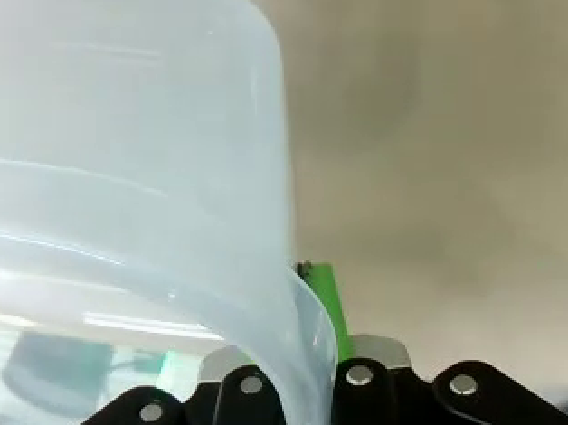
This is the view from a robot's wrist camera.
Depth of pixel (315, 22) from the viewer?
17 cm
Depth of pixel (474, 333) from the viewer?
26 cm
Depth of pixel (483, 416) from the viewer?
10 cm
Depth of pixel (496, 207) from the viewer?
21 cm
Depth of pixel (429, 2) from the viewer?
16 cm
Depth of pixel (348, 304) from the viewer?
25 cm
